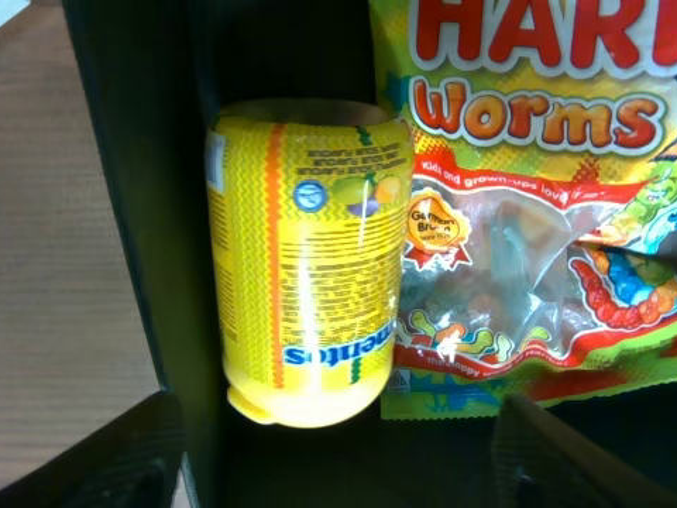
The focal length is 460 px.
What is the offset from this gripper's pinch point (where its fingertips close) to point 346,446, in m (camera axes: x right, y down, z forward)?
(0.004, 0.034, 0.065)

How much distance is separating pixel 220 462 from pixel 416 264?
91 millimetres

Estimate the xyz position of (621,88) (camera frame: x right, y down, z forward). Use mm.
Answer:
(72, -42, 116)

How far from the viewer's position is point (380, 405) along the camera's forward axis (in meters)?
0.17

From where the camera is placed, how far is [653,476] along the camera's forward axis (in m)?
0.15

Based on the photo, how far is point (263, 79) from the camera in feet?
0.48

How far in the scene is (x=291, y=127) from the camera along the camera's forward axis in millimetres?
104

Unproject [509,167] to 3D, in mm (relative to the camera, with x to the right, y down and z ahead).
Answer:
(47, -24, 127)

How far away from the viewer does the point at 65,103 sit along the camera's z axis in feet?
0.48

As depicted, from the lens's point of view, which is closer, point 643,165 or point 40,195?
point 643,165

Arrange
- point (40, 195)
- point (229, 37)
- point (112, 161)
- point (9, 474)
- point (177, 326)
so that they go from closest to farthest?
1. point (112, 161)
2. point (177, 326)
3. point (229, 37)
4. point (40, 195)
5. point (9, 474)

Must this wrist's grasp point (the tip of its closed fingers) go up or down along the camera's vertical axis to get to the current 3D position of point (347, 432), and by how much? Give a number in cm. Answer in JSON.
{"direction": "down", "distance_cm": 3.1}

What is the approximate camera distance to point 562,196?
0.13 meters

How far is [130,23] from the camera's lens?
0.09 metres

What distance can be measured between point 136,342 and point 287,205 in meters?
0.12

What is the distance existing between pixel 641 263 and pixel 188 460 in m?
0.15

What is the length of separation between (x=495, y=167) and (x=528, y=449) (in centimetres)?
7.7

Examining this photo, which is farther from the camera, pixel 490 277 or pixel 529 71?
pixel 490 277

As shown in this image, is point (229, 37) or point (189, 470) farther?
point (229, 37)

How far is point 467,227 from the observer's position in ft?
0.48

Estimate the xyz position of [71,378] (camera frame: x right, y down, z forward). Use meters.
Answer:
(-0.116, 0.054, 0.197)

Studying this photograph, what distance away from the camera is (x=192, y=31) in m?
0.14

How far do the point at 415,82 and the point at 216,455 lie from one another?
12.4 centimetres

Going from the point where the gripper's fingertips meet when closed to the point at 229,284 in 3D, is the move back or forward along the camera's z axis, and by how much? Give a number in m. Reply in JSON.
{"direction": "forward", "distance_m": 0.028}

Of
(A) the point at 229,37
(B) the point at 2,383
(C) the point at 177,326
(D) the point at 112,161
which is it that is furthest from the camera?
(B) the point at 2,383

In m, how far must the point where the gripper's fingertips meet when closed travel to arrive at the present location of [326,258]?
0.04

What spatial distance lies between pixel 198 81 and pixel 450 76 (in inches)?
2.99
